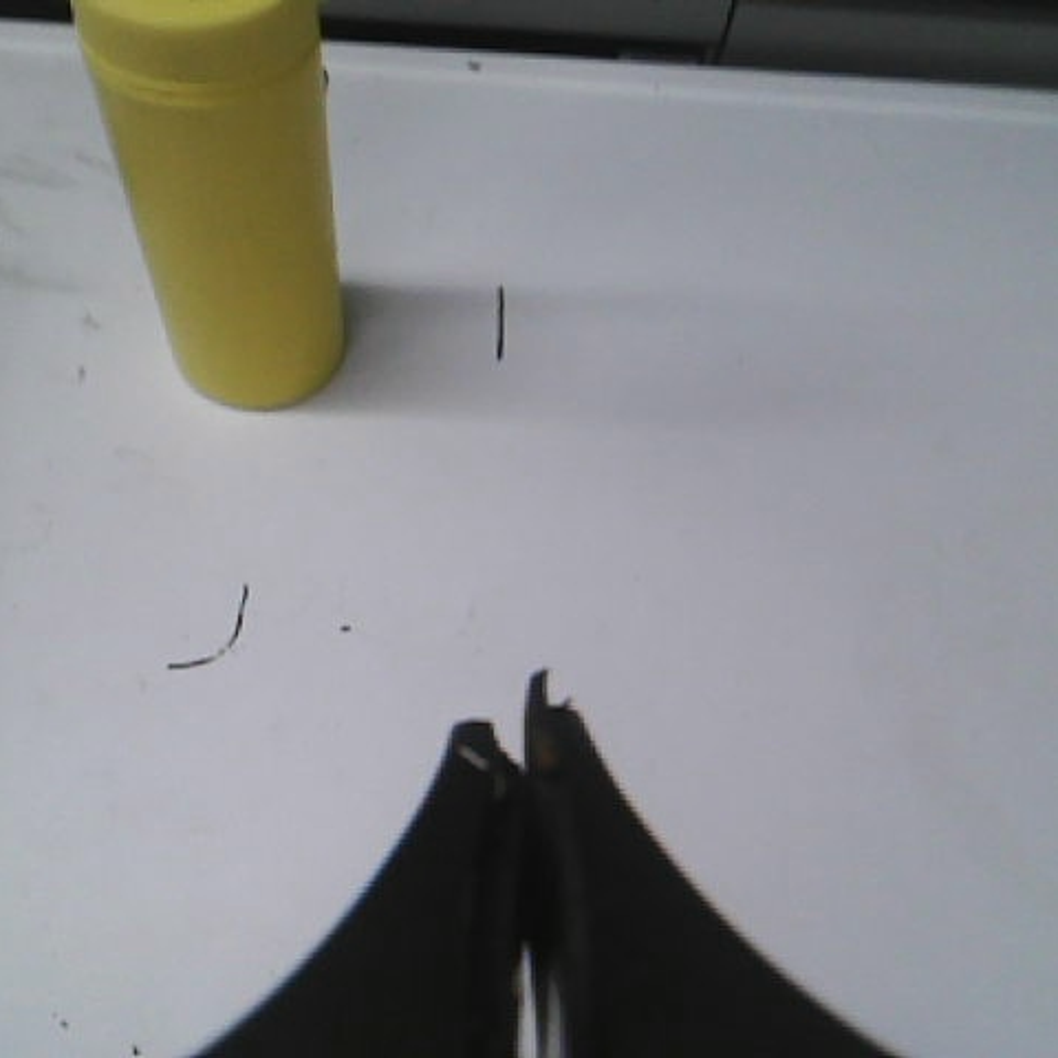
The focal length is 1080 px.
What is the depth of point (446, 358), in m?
0.417
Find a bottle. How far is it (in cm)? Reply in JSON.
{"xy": [210, 89], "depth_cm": 27.5}
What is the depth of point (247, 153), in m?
0.293
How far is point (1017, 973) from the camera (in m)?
0.314
